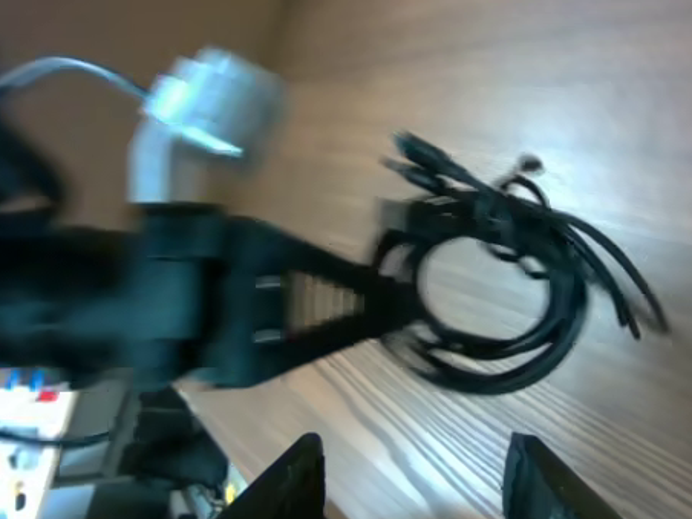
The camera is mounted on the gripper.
**Question:** Along the gripper's pointing direction, would the coil at <501, 299> lie beyond a 0.6m advance?
**Answer:** No.

**Question:** L/R offset to the coil at <501, 299> from the tips? No need to be exact. Reply in plain English.
**Answer:** Estimate: 0.06m right.

